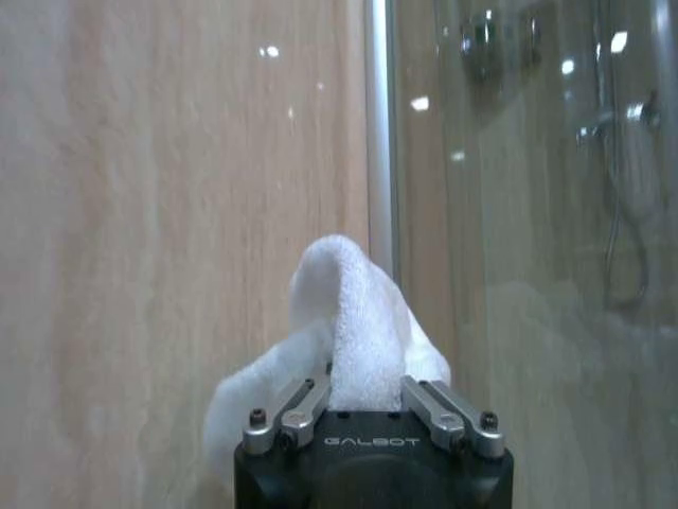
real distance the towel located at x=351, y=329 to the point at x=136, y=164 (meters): 0.221
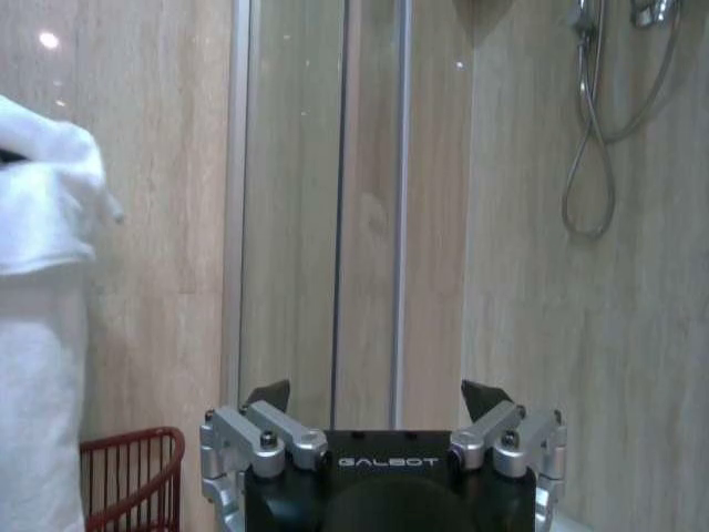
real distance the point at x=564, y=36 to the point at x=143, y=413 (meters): 1.325
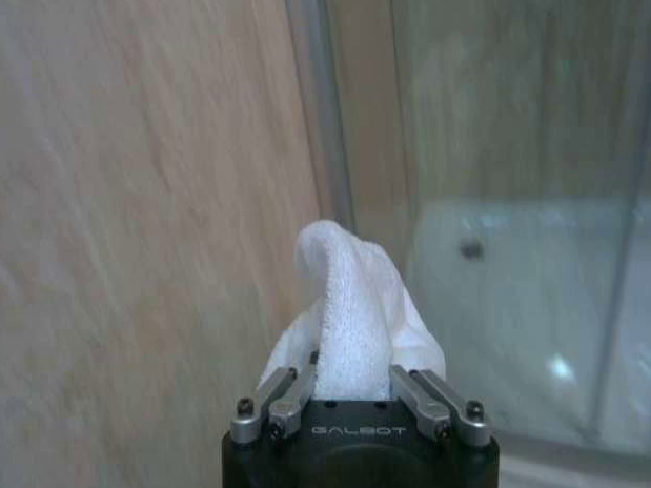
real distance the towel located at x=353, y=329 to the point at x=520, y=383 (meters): 0.514
